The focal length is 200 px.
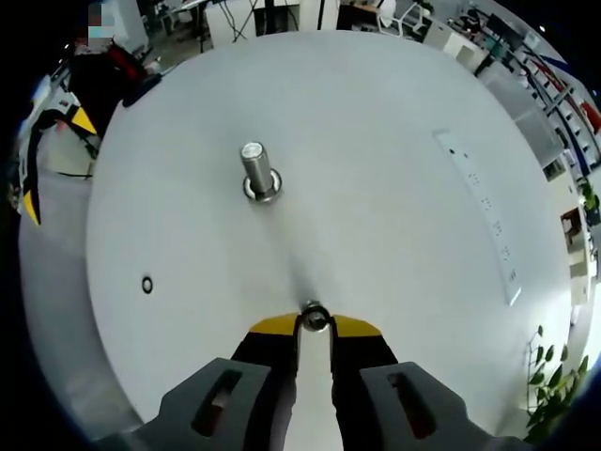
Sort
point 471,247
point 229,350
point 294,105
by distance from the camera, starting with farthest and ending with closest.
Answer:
1. point 294,105
2. point 471,247
3. point 229,350

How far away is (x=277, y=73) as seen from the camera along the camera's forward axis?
25.0 cm

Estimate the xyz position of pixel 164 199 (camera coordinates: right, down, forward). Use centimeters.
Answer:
(-16.1, -3.4, 18.3)

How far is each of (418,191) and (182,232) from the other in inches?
10.14

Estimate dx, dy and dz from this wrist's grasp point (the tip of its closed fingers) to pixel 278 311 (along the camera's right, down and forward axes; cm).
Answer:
(-2.9, 0.8, 3.5)

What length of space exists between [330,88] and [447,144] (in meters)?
0.196

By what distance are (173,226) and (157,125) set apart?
192 millimetres

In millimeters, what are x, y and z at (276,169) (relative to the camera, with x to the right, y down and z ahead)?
(-32, -62, 197)

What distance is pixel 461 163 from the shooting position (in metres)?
0.219

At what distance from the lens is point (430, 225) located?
18.8cm

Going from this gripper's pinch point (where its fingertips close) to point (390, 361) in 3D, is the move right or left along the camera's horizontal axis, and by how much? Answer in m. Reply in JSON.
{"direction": "right", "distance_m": 0.030}

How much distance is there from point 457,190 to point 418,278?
5.42 inches

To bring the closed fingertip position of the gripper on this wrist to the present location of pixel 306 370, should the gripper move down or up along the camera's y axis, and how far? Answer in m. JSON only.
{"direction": "down", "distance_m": 0.063}

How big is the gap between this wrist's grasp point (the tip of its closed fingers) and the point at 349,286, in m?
0.056

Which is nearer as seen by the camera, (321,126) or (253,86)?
(321,126)

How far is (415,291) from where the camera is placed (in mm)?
169

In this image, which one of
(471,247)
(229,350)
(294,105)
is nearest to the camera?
(229,350)

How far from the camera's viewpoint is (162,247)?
0.168m

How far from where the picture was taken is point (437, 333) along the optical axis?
0.157 metres

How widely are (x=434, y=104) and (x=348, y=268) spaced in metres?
0.338

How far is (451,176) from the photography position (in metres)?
0.210

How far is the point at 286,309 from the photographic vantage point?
0.527 feet

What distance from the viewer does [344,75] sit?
0.256m

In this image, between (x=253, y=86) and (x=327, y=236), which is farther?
(x=253, y=86)

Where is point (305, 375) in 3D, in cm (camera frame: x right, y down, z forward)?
(-0.2, 13.0, 14.4)

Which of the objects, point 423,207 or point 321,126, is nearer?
point 423,207

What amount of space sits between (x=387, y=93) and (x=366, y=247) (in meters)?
0.258
